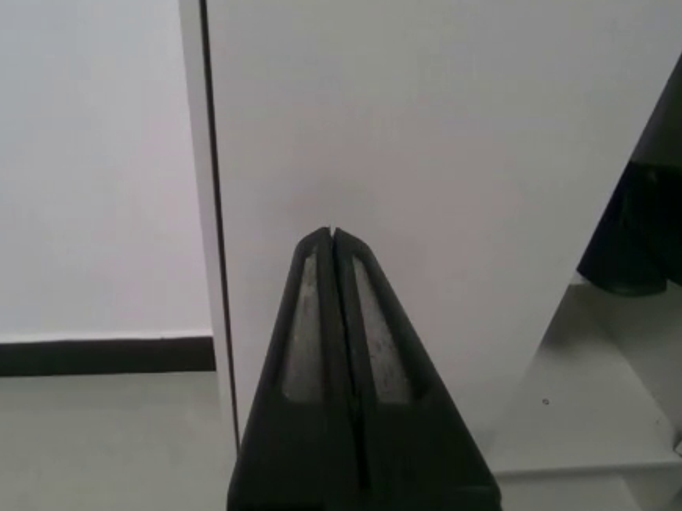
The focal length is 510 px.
Based on this photo, what's the distance between the spot at pixel (x=267, y=215) and the black slippers at (x=660, y=229) in cm? A rough figure will do.

42 centimeters

Can you see whether the black slippers at (x=660, y=229) or the spot at pixel (x=267, y=215) is farther from the camera?

the black slippers at (x=660, y=229)

distance camera the spot at pixel (x=485, y=7)
I need it in cm. A rough figure will do.

26 centimeters

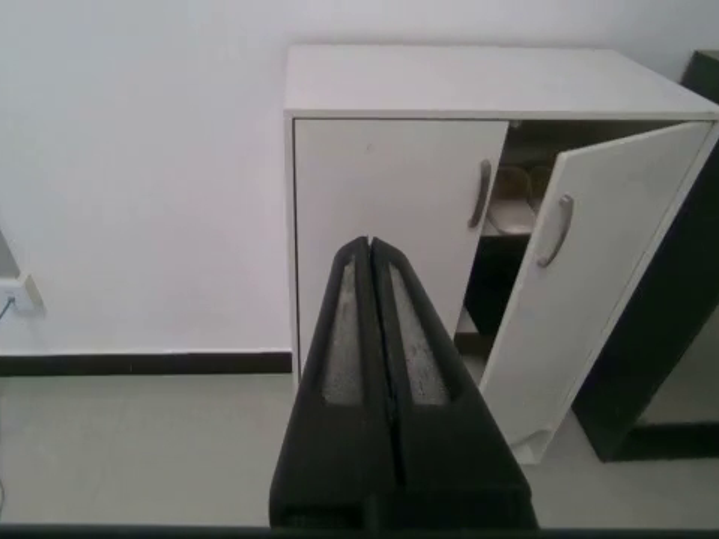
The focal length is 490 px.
Based on this photo, what's the distance between the cabinet at (x=399, y=195) and the spot at pixel (x=316, y=282) in cm? A rough figure will do.

17 centimeters

Can you see whether the cabinet at (x=399, y=195) or the beige slippers at (x=514, y=183) is farther from the camera?

the beige slippers

distance camera the spot at pixel (x=225, y=343)
I need it in cm. A rough figure will do.

117 centimeters

